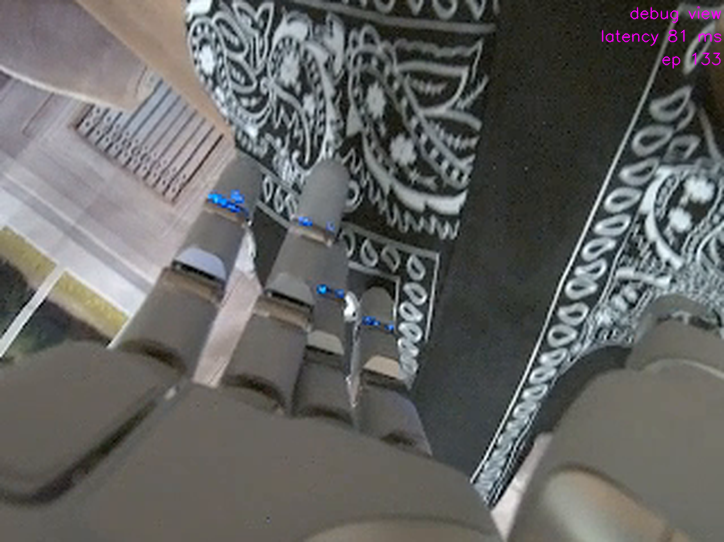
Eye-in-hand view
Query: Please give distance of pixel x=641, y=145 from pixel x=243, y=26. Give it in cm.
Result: 15.9 cm
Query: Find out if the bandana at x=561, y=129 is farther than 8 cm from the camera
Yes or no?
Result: yes
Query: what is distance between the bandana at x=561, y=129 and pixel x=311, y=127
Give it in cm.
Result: 9.7 cm
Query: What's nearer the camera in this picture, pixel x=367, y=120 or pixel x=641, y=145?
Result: pixel x=641, y=145
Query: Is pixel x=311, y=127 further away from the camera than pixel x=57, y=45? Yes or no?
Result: no
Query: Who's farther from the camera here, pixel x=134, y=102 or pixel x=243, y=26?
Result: pixel x=134, y=102
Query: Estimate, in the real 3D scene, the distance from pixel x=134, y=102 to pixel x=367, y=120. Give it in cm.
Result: 51.8 cm
